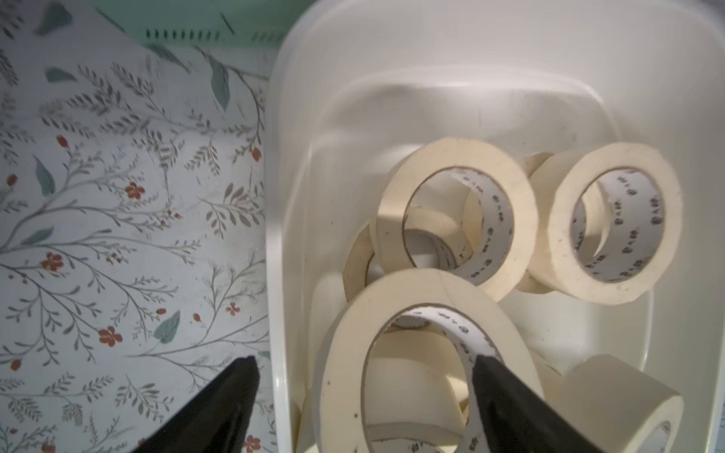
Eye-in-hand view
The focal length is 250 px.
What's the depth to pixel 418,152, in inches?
6.5 inches
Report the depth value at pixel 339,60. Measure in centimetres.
17.3 centimetres
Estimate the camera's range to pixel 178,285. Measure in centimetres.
23.2 centimetres
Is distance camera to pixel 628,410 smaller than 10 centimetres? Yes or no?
no
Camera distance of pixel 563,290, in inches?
7.7 inches
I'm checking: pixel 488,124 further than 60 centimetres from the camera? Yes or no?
no
